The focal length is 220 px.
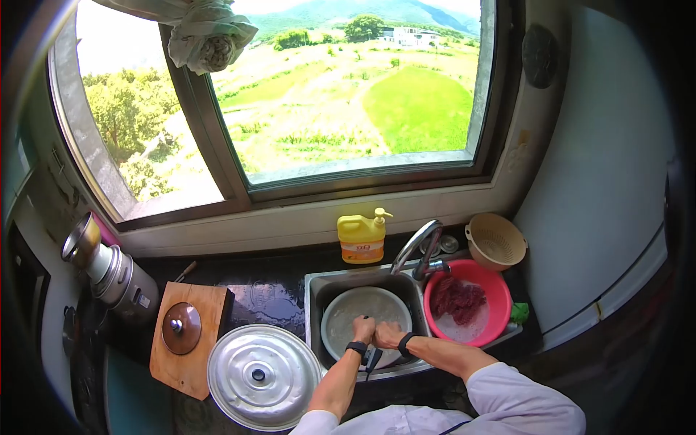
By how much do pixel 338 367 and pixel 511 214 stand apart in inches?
33.55

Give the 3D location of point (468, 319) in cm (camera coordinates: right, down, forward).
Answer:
(47.5, 41.0, 67.8)

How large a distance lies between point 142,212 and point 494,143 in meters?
1.575

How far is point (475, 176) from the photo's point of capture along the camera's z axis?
2.275ft

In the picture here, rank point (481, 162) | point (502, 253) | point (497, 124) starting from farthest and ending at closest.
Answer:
point (502, 253)
point (481, 162)
point (497, 124)

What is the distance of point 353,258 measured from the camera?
76.8 cm

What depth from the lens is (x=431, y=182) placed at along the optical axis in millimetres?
717

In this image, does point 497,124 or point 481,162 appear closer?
point 497,124

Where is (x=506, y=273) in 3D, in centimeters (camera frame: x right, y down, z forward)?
(71.4, 26.8, 75.2)

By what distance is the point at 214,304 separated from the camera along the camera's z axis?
2.228 feet

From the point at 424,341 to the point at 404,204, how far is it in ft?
1.535

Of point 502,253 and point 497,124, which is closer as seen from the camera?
point 497,124

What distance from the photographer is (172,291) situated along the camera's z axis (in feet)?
2.291

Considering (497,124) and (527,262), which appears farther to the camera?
(527,262)

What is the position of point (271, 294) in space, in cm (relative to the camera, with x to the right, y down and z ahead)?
(-26.3, 30.1, 74.3)

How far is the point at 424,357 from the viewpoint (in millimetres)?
397

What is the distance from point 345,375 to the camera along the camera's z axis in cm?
38.7

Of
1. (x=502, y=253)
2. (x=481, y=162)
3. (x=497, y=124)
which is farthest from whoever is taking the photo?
(x=502, y=253)

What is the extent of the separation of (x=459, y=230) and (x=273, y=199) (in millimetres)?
712

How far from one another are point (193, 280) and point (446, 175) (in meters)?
1.092

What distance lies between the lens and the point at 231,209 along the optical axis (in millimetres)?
679

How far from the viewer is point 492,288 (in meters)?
0.697

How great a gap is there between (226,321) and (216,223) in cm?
36.6
